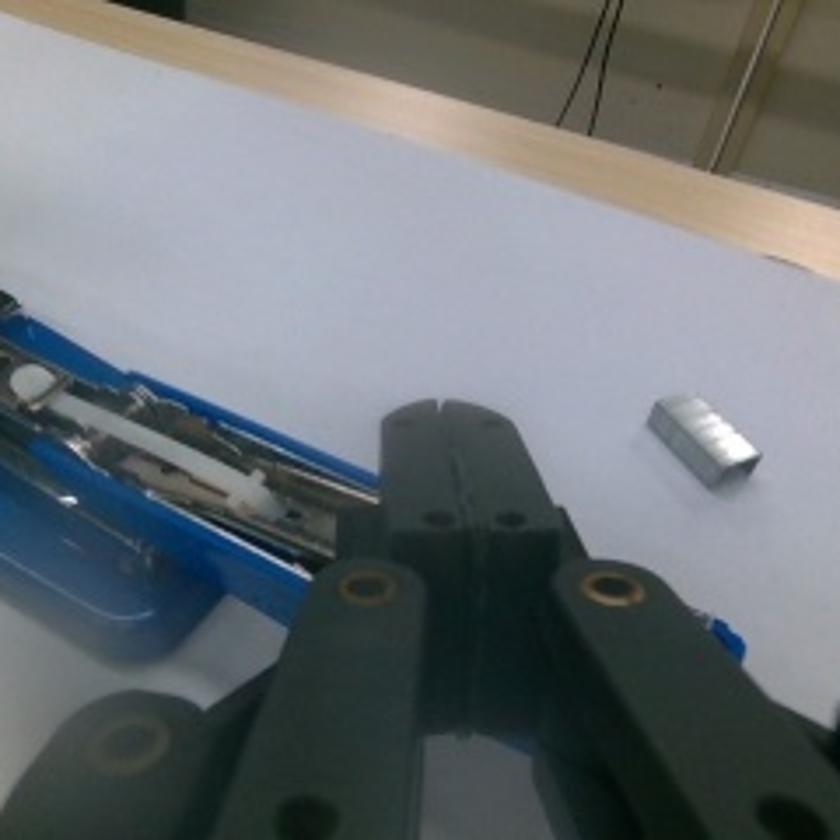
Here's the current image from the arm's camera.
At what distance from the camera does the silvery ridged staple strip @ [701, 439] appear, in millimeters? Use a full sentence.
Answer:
Seen from the camera, the silvery ridged staple strip @ [701, 439] lies at a depth of 177 millimeters.
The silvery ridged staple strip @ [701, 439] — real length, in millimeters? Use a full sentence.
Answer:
The actual length of the silvery ridged staple strip @ [701, 439] is close to 26 millimeters.
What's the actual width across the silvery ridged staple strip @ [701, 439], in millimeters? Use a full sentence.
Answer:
A grasp on the silvery ridged staple strip @ [701, 439] requires a jaw opening of about 14 millimeters.
